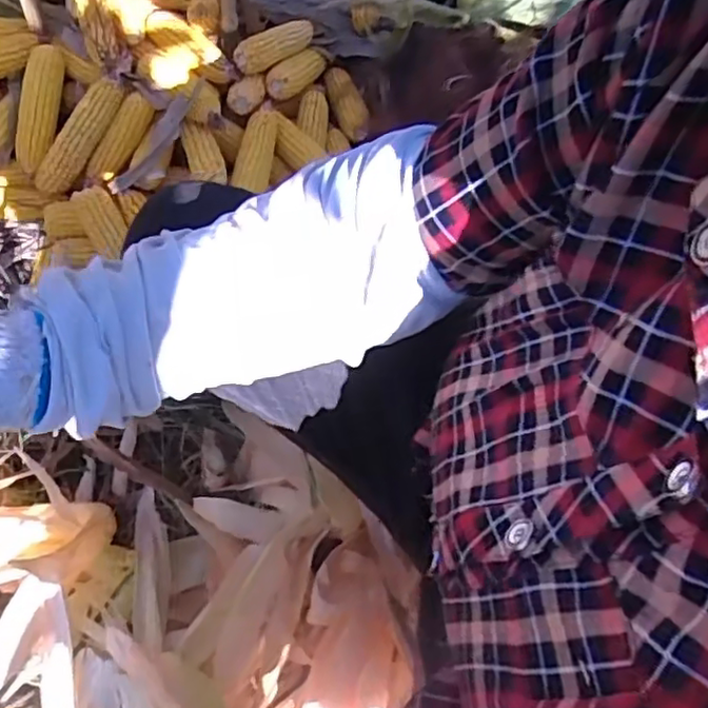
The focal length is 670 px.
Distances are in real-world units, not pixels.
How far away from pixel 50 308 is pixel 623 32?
10.82 inches

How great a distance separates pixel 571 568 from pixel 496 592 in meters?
0.04

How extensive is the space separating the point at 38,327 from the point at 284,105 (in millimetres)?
772

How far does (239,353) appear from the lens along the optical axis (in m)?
0.39

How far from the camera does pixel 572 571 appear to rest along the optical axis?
0.925 feet

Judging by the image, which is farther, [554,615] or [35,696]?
[35,696]

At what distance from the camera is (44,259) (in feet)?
2.79

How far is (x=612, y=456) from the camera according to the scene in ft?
0.90

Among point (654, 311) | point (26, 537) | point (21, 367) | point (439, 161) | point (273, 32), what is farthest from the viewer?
point (273, 32)

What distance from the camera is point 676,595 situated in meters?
0.24

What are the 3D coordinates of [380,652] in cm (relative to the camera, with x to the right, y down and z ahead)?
(1.7, 25.6, 61.8)

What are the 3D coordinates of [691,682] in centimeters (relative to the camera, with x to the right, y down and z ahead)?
(10.0, 9.9, 23.5)

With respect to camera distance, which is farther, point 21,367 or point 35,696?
point 35,696

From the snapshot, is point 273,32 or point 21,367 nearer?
point 21,367

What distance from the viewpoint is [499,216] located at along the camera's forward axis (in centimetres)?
32.7

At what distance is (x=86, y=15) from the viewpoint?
0.86m

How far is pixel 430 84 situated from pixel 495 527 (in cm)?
83.4

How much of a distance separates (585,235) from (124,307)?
0.22 metres

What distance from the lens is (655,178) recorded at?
0.27 metres

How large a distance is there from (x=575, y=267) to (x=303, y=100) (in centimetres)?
79.1

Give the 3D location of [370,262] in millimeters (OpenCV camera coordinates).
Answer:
(7, -52, 374)

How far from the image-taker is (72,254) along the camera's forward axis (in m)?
0.85

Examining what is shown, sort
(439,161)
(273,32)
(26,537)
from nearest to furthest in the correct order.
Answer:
1. (439,161)
2. (26,537)
3. (273,32)
